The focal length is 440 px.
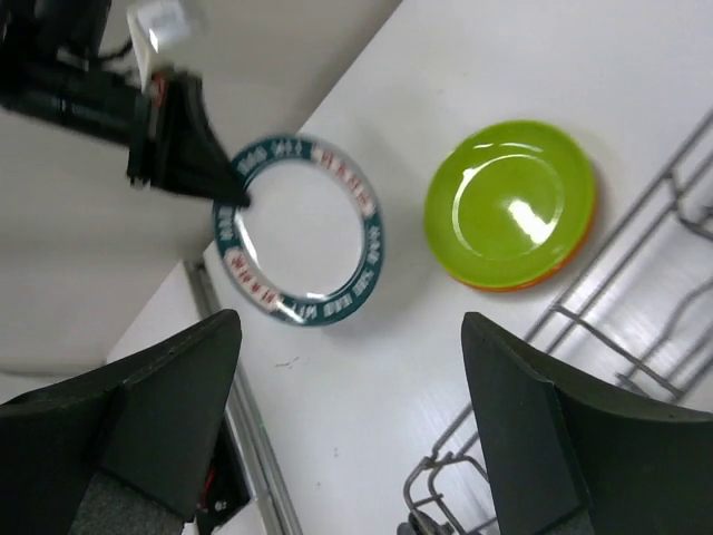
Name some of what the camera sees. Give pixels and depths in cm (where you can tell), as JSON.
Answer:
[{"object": "green plate", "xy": [513, 201], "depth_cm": 38.8}, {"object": "wire rack", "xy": [635, 323]}, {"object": "teal-rimmed plate", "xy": [299, 229], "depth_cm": 39.9}]

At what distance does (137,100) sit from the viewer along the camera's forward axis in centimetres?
33.4

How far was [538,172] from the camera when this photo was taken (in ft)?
1.238

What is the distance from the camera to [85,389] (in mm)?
80

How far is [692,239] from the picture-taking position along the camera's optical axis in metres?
0.309

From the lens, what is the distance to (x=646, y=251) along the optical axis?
1.068ft

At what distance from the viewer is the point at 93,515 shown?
0.243ft

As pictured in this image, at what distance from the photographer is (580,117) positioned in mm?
378

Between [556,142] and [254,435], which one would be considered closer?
[556,142]

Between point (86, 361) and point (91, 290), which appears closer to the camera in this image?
point (91, 290)

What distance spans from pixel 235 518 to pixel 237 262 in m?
0.317

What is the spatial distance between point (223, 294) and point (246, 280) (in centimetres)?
24.5

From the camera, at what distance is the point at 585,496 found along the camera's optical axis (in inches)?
2.59

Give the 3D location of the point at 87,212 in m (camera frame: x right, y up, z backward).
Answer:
(-0.379, 0.071, -0.588)

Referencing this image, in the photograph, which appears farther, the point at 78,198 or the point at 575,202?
the point at 78,198

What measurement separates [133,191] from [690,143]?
24.45 inches

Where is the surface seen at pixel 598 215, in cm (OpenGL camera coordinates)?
(18.8, 3.9, -35.1)
